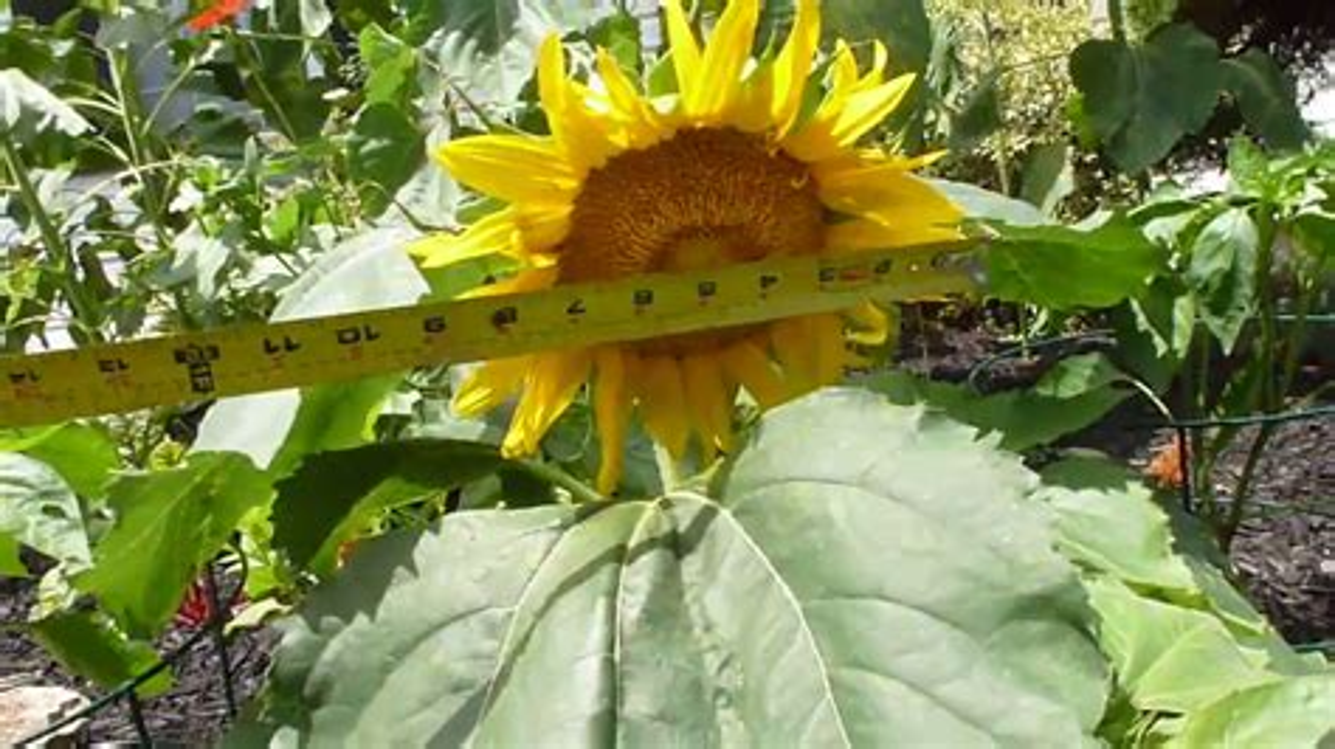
Prompt: In this image, is the brown sunflower center at (691,215) narrower than 0.14 ft? Reply YES or NO.
Response: NO

